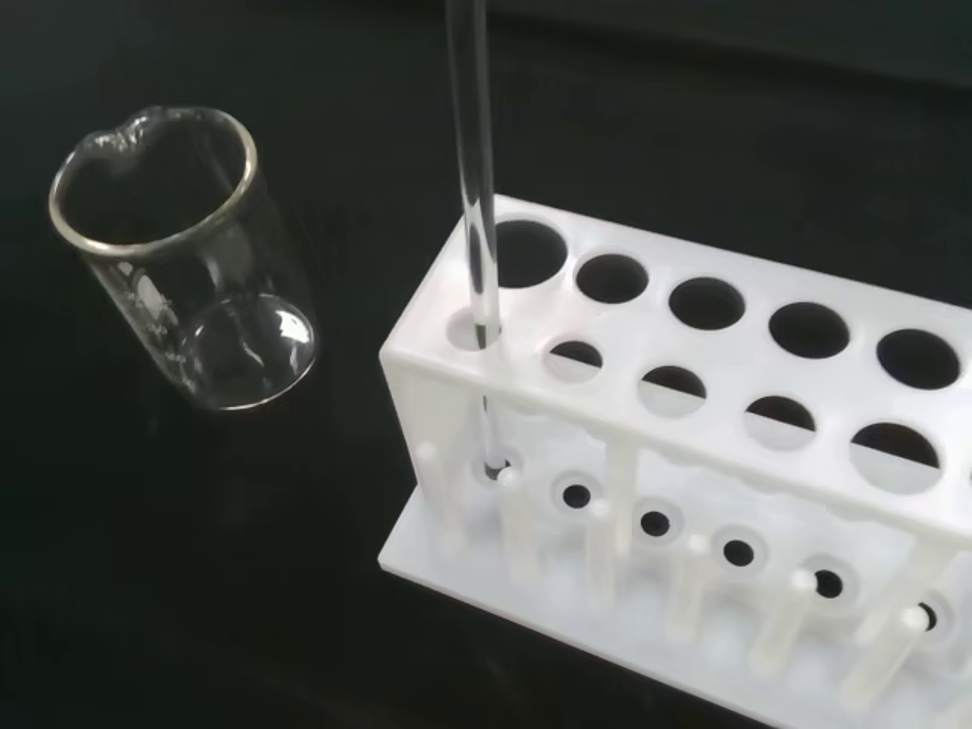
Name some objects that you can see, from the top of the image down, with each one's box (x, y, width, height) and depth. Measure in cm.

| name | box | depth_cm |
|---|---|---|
| clear glass beaker | [49, 106, 268, 304] | 34.3 |
| white test tube rack | [380, 196, 592, 533] | 32.1 |

